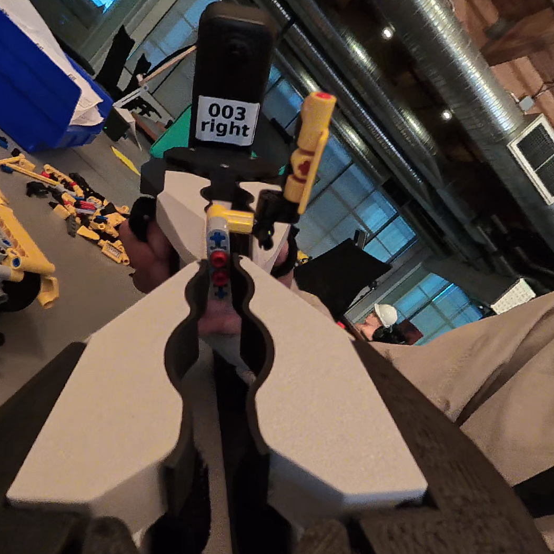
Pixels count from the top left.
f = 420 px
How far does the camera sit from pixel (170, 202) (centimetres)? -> 19.3
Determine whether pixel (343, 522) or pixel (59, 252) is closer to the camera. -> pixel (343, 522)
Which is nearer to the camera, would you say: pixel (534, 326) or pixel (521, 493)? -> pixel (521, 493)
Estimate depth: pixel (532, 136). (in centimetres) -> 376.4
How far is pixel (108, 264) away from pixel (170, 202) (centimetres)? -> 27.1
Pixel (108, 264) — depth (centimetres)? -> 42.9
